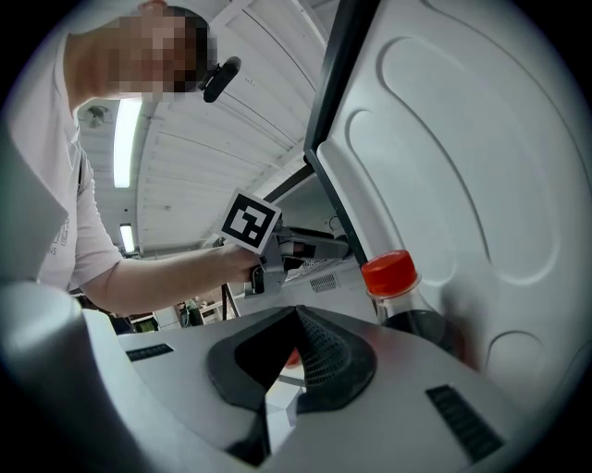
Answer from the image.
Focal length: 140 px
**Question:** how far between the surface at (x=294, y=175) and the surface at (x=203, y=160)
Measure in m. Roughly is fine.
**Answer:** Straight line: 2.22 m.

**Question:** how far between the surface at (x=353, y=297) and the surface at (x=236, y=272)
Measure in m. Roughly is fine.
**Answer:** Straight line: 0.35 m.

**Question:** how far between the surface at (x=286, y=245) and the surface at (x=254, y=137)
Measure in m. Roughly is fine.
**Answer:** Straight line: 2.16 m.

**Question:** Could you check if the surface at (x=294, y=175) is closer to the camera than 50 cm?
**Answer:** yep

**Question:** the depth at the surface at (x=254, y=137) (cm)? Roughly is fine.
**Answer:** Close to 171 cm.

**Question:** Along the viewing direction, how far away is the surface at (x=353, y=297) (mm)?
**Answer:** Around 387 mm.

